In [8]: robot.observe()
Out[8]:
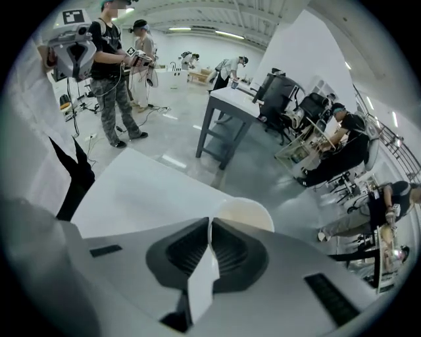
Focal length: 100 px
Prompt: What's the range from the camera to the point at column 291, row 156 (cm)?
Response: 139.4 cm.

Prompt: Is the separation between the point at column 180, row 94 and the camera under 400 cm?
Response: Yes.

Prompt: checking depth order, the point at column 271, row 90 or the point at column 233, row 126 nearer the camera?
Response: The point at column 233, row 126.

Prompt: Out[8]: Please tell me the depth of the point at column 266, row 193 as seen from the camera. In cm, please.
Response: 87.9 cm.

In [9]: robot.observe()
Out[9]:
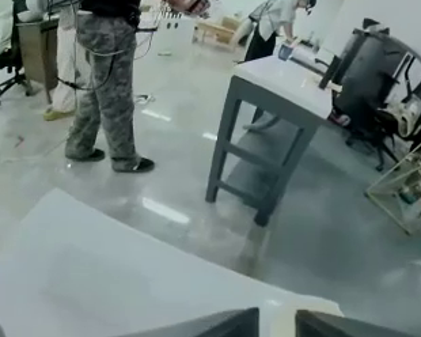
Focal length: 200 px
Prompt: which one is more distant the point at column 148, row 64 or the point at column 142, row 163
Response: The point at column 148, row 64.

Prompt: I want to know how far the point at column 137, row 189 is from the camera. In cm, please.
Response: 129.0 cm.

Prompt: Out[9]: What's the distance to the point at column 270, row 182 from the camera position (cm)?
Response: 122.3 cm.

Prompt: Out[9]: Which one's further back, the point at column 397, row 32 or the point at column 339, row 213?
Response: The point at column 397, row 32.

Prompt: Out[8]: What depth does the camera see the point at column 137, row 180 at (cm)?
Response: 19.5 cm.

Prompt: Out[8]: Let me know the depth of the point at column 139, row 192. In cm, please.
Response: 18.4 cm.

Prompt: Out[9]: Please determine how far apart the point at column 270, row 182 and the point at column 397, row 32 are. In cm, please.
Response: 315.8 cm.

